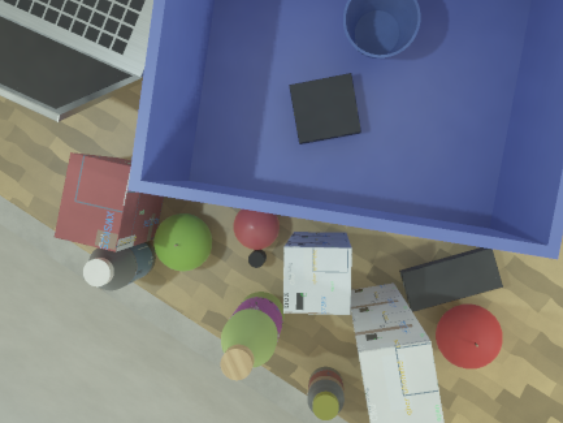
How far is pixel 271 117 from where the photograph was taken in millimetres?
827

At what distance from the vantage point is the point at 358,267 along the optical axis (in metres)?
0.83

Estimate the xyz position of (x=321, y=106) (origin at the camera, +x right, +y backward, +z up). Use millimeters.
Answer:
(48, -795, 126)

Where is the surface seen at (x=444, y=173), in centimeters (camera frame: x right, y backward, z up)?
(19.9, -81.5, 4.6)

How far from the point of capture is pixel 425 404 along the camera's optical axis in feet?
1.74

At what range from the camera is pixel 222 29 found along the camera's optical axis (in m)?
0.83

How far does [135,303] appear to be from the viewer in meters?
1.58

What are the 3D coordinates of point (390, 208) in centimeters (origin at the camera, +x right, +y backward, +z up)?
(13.5, -82.1, 0.3)

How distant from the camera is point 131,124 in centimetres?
84.2

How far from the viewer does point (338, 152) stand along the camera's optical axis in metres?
0.82

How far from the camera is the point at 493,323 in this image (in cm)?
76.4

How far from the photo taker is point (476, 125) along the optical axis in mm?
809
